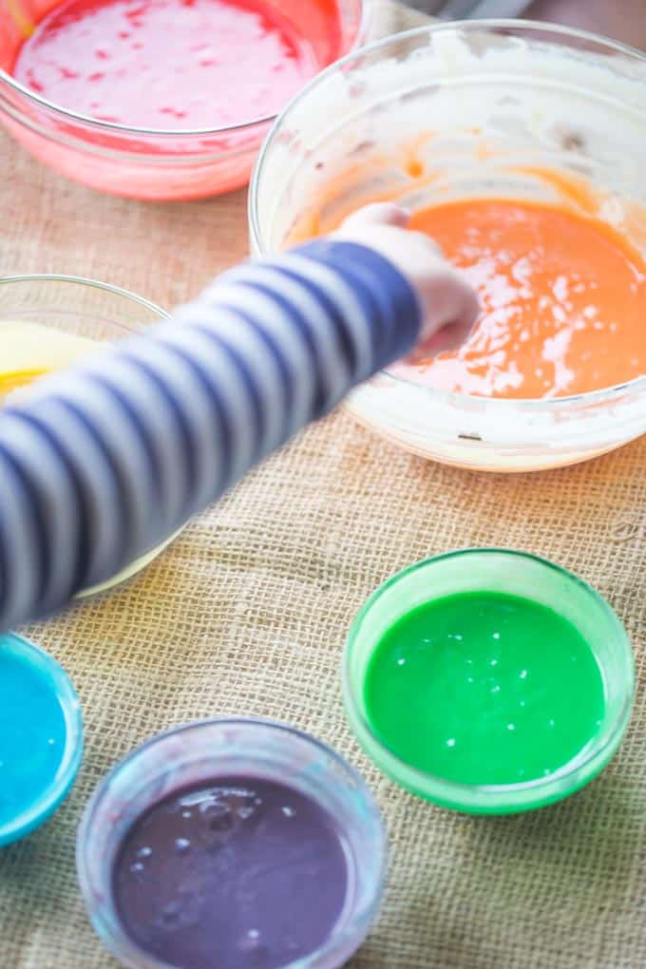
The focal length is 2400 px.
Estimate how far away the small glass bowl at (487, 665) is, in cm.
98.0
